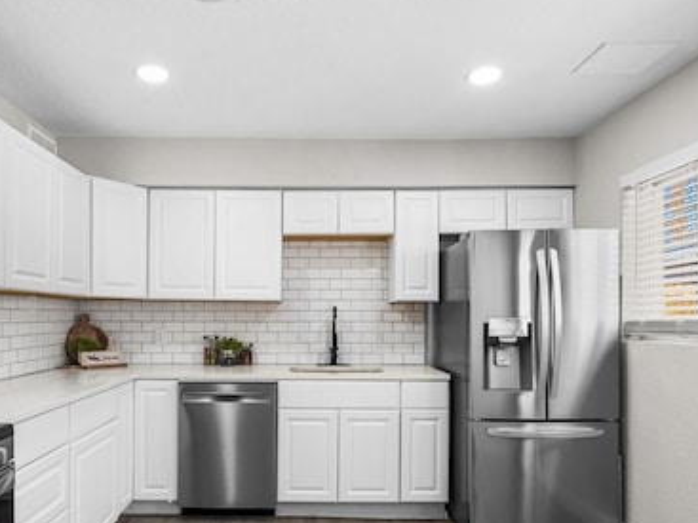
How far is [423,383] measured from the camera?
3740mm

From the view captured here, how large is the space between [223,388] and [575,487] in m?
2.07

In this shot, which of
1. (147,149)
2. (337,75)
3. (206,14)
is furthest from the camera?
(147,149)

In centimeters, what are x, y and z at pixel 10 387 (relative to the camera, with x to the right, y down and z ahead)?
(-168, 62, 283)

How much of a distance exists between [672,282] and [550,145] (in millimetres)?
1380

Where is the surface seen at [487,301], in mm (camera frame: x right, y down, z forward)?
(761, 232, 3469)

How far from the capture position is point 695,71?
301 cm

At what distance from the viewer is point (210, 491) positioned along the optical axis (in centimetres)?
353

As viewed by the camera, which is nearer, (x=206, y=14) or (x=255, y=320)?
(x=206, y=14)

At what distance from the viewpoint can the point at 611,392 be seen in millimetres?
3438

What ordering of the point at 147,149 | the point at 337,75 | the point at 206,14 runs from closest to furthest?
1. the point at 206,14
2. the point at 337,75
3. the point at 147,149

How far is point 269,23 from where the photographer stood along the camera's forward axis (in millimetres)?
2519

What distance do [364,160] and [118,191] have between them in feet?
5.30

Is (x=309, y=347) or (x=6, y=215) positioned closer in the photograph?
(x=6, y=215)

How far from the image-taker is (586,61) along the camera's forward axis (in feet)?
9.82

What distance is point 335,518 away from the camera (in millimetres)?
3681

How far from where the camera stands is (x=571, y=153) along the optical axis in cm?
422

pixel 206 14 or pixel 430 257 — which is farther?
pixel 430 257

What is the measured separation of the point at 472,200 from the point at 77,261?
254 cm

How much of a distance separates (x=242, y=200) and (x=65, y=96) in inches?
49.4

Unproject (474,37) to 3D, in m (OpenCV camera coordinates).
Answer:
(0.51, -0.93, 2.71)

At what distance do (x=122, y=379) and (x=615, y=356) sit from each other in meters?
2.73

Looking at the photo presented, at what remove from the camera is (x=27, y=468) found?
2.08 m
